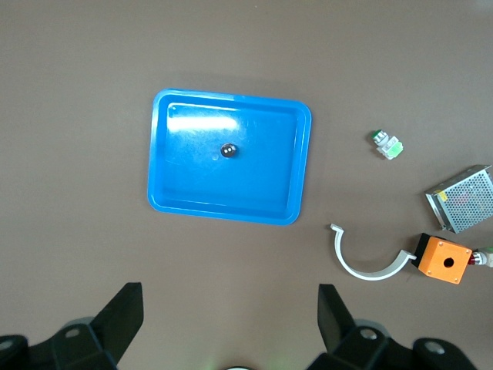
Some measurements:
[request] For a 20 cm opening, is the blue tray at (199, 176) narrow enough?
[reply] No
